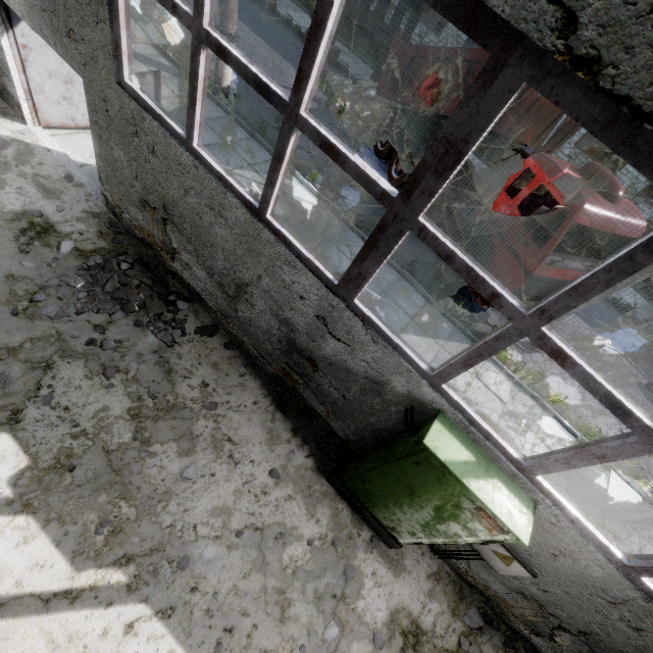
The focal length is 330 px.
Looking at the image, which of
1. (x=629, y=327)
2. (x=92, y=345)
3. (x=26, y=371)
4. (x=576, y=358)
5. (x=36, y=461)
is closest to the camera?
(x=576, y=358)

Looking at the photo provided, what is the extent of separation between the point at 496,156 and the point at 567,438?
15671 mm

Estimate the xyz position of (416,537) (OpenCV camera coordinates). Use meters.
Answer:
(1.21, 2.83, 4.39)

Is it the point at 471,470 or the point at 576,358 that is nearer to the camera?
the point at 576,358

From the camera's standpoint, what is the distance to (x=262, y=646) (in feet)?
12.7

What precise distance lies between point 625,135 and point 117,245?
22.4 feet

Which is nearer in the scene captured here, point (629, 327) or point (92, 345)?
point (92, 345)

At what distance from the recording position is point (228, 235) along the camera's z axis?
4.35 meters

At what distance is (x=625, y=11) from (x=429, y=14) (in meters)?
30.6

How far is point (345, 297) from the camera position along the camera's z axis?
3.68 m

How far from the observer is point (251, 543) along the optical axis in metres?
4.36

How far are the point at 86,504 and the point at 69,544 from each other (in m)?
0.40

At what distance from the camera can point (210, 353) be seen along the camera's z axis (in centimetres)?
553

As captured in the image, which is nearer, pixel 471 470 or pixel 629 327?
pixel 471 470

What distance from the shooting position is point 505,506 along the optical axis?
10.7ft

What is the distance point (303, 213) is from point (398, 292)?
327 centimetres

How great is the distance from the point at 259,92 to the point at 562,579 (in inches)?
242

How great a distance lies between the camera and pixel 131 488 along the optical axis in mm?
4168

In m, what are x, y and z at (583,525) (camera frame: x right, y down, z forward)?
(2.58, 2.01, 3.28)

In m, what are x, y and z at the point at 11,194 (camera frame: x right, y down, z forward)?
(-5.42, -2.28, 5.62)

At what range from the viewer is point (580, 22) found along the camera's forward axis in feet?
5.47

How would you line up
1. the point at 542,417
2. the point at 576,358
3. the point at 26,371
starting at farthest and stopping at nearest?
the point at 542,417 → the point at 26,371 → the point at 576,358

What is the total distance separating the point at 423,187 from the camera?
257 cm
